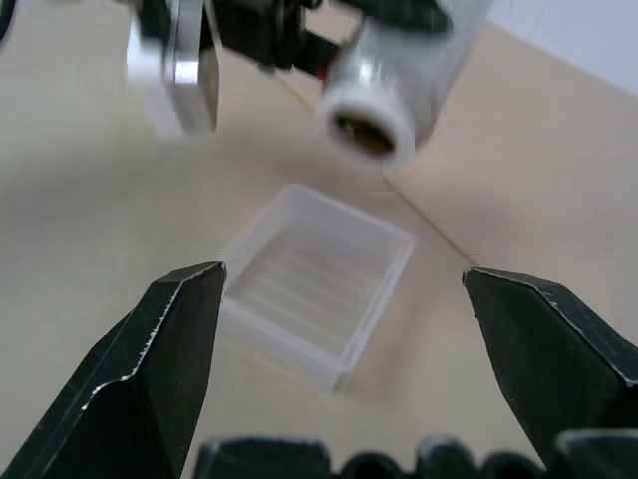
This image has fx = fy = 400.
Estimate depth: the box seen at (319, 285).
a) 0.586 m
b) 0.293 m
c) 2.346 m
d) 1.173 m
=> b)
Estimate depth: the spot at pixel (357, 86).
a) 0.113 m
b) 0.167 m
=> b)
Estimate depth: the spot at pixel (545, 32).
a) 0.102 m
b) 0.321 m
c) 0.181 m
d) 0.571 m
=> d)
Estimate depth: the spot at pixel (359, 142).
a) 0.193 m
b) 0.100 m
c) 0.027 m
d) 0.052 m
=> a)
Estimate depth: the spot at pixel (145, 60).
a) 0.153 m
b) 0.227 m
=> a)
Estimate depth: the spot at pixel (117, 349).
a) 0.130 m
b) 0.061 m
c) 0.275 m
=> b)
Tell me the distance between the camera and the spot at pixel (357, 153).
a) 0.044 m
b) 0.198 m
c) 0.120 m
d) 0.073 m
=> b)
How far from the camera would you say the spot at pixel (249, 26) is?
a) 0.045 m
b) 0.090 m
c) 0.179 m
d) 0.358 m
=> c)
